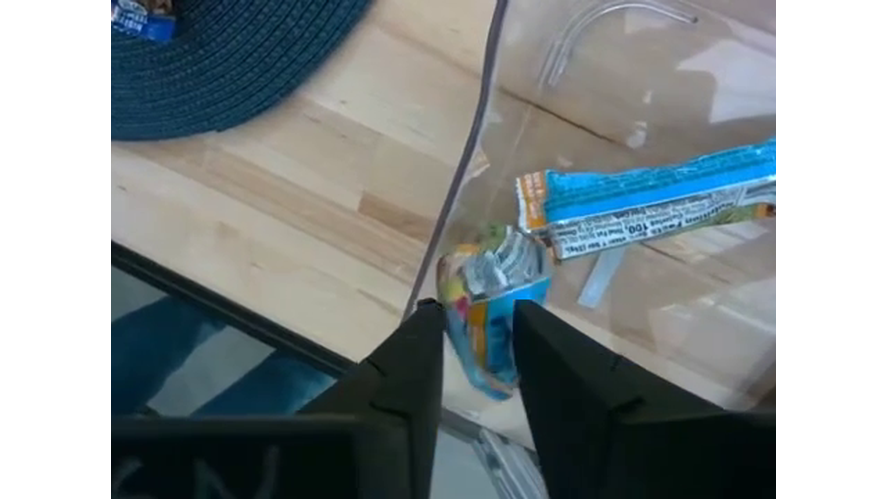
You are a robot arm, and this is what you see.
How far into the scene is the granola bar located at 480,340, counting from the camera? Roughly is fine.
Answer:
Roughly 11 centimetres from the viewpoint.
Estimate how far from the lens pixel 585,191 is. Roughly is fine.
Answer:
Roughly 17 centimetres from the viewpoint.
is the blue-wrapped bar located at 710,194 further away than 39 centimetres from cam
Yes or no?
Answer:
no
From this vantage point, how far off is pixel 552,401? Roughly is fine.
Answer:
It's about 8 centimetres away.
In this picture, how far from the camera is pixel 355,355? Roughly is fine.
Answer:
Roughly 28 centimetres from the viewpoint.
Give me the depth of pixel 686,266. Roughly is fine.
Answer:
About 20 centimetres from the camera.
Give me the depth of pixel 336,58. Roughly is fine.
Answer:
I'd say 20 centimetres.
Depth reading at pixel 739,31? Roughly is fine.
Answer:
Looks like 16 centimetres.
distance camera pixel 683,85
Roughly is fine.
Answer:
I'd say 17 centimetres.
